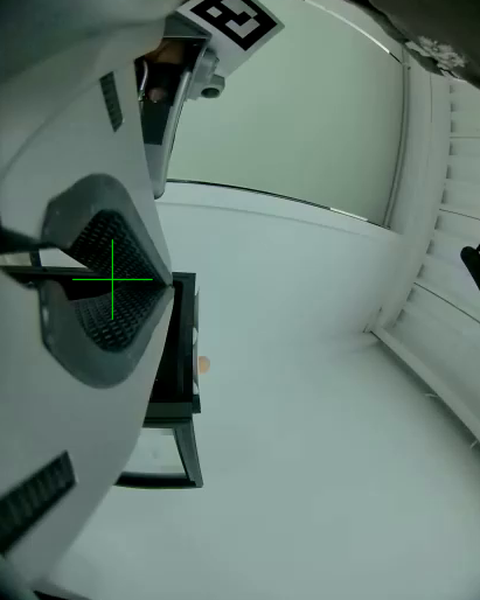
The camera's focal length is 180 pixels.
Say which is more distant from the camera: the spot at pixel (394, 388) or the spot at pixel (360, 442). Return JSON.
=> {"estimate": "spot at pixel (394, 388)"}
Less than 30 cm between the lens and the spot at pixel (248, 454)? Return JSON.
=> {"estimate": false}
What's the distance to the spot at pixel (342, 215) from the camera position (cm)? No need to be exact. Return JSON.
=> {"estimate_cm": 92}
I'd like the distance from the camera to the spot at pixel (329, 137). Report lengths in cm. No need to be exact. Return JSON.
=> {"estimate_cm": 86}
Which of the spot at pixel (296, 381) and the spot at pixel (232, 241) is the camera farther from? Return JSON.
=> {"estimate": "spot at pixel (296, 381)"}
